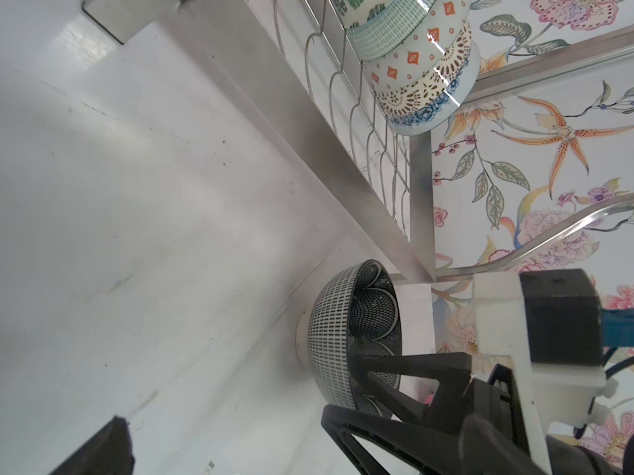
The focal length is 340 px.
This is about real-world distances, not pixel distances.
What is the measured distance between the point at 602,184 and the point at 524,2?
1.142ft

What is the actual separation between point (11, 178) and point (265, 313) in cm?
15.5

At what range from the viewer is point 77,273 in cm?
13.0

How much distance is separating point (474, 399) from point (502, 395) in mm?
19

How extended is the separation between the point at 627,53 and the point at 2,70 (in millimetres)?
931

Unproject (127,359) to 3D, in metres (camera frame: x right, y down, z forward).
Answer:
(-0.085, 0.051, 0.144)

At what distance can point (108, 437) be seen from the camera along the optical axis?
0.262 feet

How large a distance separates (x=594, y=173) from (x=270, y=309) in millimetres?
744

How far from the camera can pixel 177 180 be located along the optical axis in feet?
0.584

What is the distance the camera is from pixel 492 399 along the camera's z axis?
19.5 centimetres

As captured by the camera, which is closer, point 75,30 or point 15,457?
point 15,457

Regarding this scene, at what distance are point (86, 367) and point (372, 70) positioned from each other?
1.089 feet

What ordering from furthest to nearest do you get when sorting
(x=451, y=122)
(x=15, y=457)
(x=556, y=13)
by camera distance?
(x=451, y=122) → (x=556, y=13) → (x=15, y=457)

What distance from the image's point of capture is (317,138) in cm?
19.8

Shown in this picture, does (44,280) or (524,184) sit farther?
(524,184)

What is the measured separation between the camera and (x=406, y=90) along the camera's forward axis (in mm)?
353

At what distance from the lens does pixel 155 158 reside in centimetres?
16.8

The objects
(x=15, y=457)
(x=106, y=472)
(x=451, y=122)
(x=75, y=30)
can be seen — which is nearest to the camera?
(x=106, y=472)

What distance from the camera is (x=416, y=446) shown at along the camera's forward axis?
17.0 centimetres

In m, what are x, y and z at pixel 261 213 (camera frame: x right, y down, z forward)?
(-0.041, -0.016, 0.240)

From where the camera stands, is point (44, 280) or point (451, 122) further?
point (451, 122)

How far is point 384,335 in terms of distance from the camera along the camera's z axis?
302 mm

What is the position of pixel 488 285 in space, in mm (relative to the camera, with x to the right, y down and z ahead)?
(82, 22, 167)
